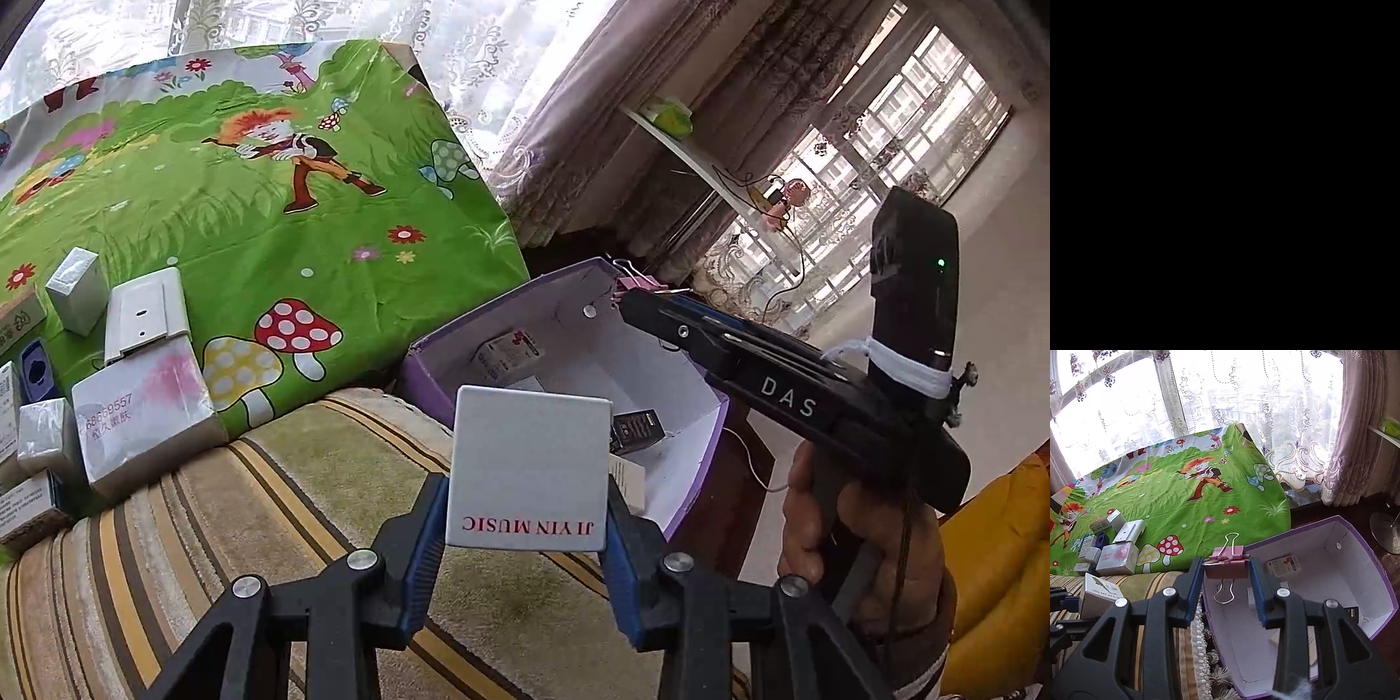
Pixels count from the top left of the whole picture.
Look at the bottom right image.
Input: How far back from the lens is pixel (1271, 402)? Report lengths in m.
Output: about 0.615 m
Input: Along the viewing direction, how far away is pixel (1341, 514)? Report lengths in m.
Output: about 1.009 m
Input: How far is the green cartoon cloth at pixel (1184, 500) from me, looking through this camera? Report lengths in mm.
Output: about 407 mm
